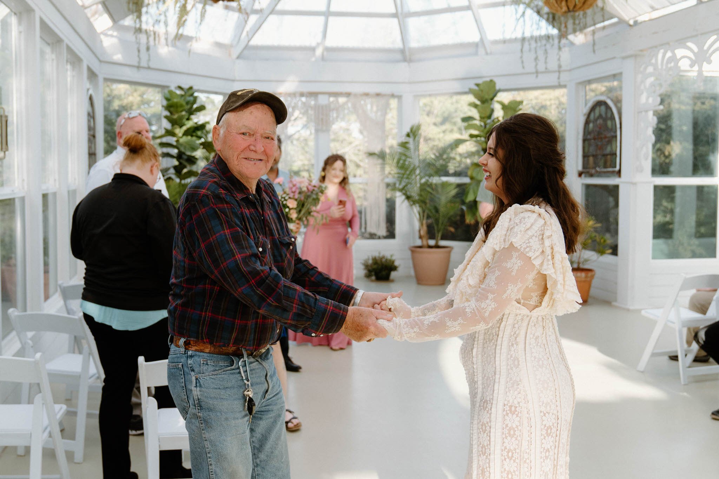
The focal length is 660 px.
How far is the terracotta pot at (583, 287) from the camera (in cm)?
740.6
